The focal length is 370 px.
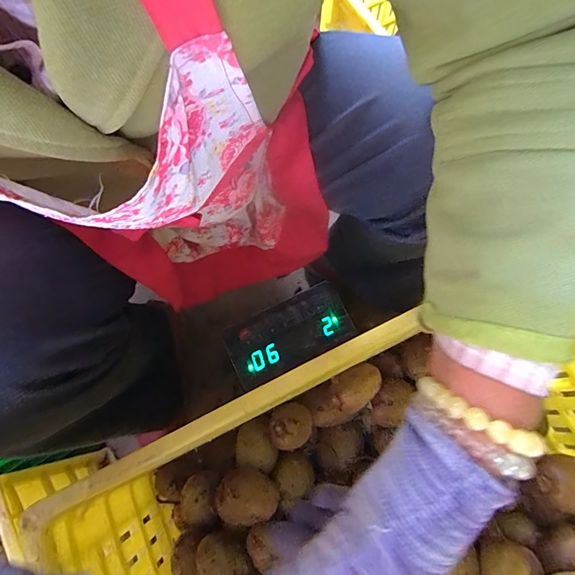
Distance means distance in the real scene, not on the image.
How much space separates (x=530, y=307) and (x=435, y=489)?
91 millimetres

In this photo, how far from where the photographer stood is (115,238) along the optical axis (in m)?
0.318

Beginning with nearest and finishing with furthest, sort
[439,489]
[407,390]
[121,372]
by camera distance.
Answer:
[439,489]
[121,372]
[407,390]

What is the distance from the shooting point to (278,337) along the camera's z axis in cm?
57.9

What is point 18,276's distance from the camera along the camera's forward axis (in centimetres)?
23.2

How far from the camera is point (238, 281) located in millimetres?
545

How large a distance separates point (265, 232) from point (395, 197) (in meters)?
0.177

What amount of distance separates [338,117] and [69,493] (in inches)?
14.04

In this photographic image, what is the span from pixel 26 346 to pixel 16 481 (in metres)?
0.297

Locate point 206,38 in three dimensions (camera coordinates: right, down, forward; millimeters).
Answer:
(-35, -108, 161)

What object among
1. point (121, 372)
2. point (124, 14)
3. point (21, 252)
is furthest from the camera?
point (121, 372)

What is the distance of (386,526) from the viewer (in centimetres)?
16.8

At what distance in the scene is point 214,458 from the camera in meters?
0.444

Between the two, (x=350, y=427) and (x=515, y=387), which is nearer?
(x=515, y=387)

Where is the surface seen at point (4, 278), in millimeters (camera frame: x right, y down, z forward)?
(-172, -6, 225)

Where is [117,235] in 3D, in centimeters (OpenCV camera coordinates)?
(-14.6, -4.5, 32.0)

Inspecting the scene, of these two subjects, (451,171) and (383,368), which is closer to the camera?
(451,171)

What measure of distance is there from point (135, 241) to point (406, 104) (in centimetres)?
25.1

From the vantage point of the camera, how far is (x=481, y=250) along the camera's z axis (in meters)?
0.178

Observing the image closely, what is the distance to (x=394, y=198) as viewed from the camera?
32.2 centimetres

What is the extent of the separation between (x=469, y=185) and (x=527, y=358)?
3.50 inches

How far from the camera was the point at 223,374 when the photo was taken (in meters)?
0.660

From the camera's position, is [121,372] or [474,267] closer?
[474,267]
